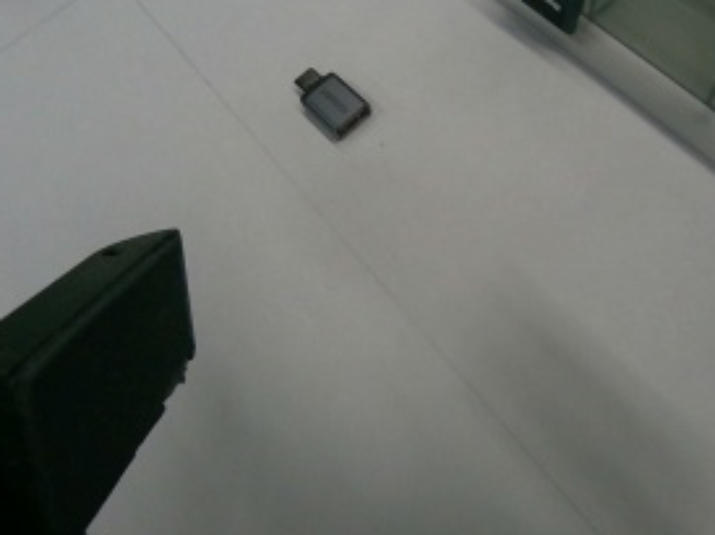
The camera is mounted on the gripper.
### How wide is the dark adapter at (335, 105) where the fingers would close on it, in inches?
About 0.6 in, judging by the image.

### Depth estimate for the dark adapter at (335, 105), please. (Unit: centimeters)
Estimated at 17.5 cm.

